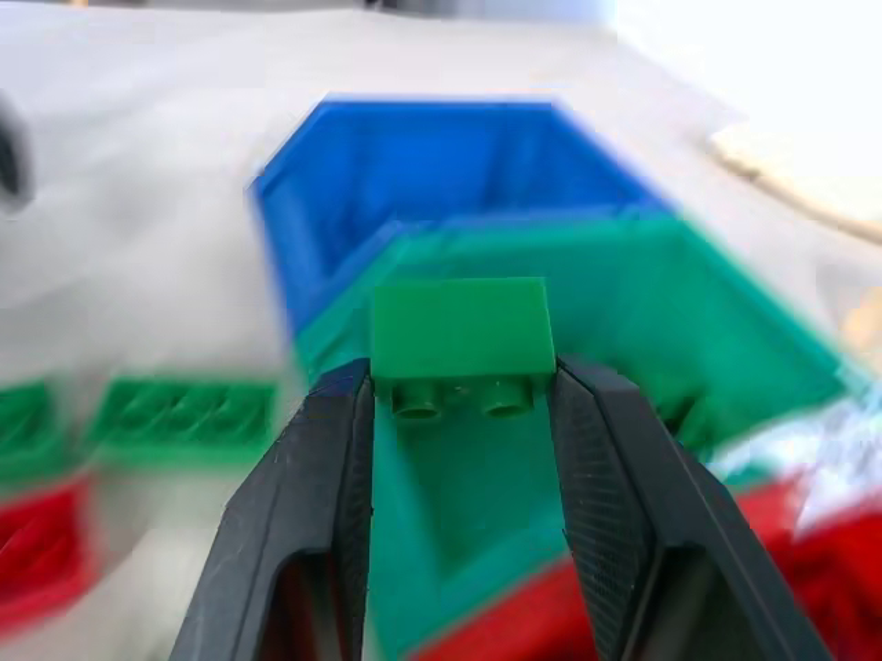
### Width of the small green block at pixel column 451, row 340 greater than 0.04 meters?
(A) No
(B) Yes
A

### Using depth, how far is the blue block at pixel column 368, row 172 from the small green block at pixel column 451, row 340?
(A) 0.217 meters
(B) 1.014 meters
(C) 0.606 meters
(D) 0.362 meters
A

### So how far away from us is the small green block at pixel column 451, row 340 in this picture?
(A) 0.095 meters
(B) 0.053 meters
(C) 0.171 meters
A

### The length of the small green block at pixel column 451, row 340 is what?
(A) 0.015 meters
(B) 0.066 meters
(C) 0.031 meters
C

